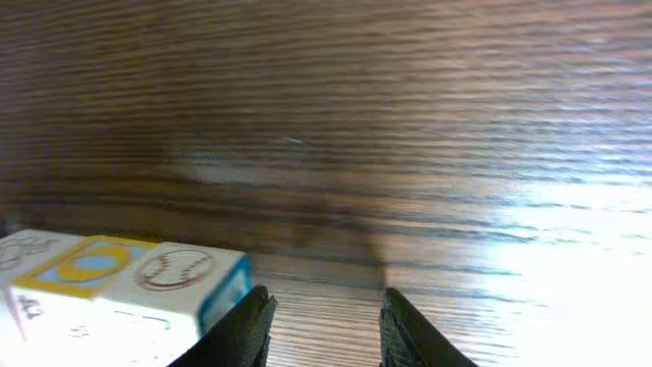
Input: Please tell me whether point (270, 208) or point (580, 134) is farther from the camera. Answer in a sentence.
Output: As for point (270, 208) and point (580, 134), the farther away is point (270, 208).
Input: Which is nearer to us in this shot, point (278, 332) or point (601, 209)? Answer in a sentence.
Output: From the camera's viewpoint, the closer of point (278, 332) and point (601, 209) is point (601, 209).
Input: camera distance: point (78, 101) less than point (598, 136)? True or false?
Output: false
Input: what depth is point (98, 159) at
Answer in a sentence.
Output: In this image, the depth of point (98, 159) is roughly 108 mm.
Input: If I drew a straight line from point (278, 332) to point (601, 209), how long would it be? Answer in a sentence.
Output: The straight-line distance between point (278, 332) and point (601, 209) is 101 mm.
